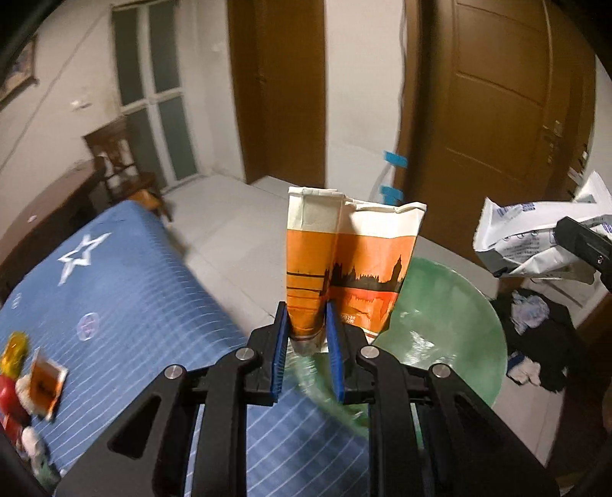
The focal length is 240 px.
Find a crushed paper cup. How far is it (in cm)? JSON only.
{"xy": [349, 250], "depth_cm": 12.0}
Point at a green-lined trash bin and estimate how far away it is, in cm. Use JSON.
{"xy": [443, 320], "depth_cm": 30.2}
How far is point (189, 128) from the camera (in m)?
1.93
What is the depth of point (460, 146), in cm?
97.6
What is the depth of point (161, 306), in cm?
22.2
